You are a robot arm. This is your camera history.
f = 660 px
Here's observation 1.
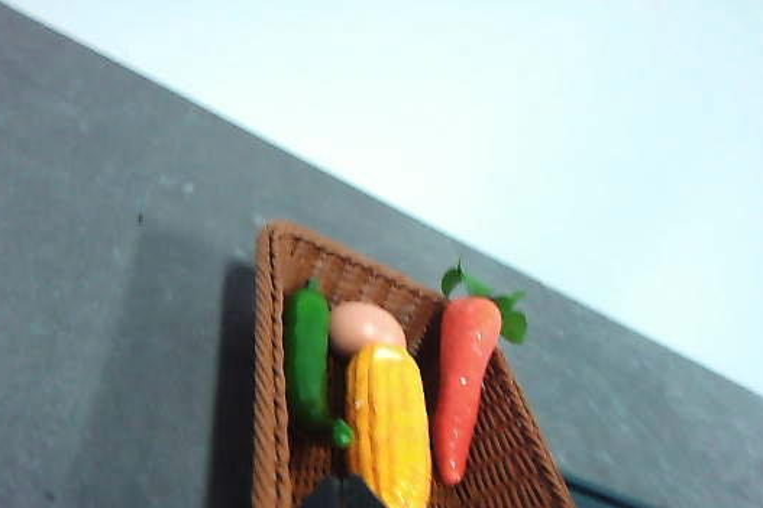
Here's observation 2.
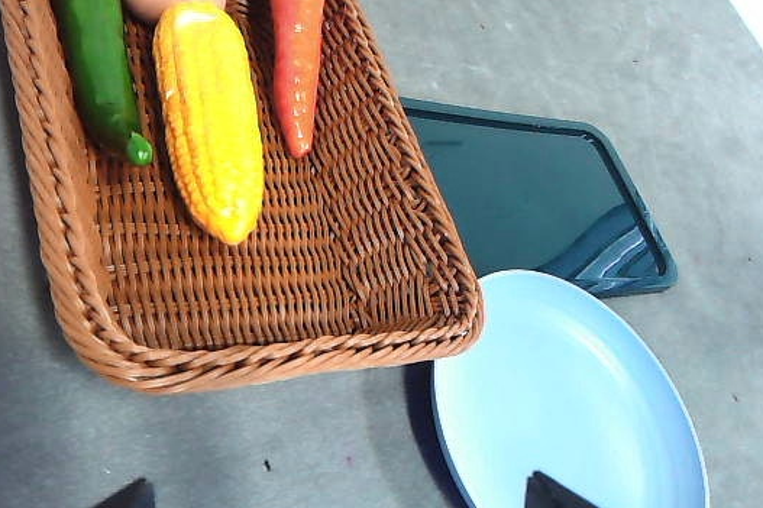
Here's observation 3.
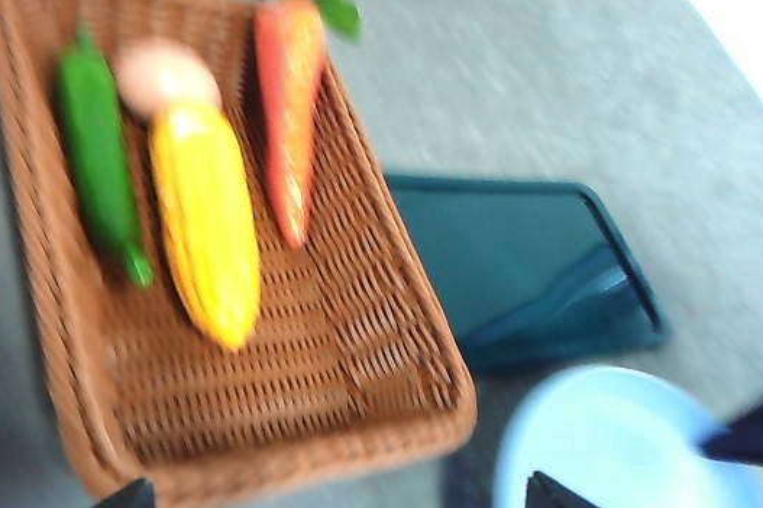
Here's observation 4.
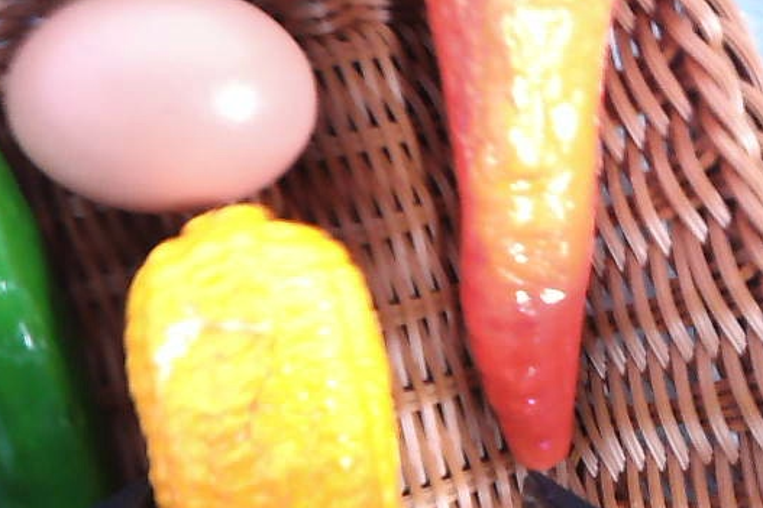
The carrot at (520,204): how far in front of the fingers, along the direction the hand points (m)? 0.024 metres.
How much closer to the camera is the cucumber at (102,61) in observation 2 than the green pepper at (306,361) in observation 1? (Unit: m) 0.066 metres.
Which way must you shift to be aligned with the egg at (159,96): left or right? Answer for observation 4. Left.
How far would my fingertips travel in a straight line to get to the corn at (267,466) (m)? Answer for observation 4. 0.021 metres.
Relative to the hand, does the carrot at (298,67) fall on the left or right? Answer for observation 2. Left.
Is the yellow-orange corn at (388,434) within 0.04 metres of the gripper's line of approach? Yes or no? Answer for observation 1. No.
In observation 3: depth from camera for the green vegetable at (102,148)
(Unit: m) 0.336 metres.
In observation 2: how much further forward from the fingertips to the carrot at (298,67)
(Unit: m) 0.297 metres.
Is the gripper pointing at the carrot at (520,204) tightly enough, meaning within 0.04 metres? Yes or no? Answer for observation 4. No.
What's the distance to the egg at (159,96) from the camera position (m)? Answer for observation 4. 0.124 metres.
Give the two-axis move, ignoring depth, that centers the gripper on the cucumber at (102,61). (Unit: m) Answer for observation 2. 0.115 metres to the left, then 0.083 metres up.
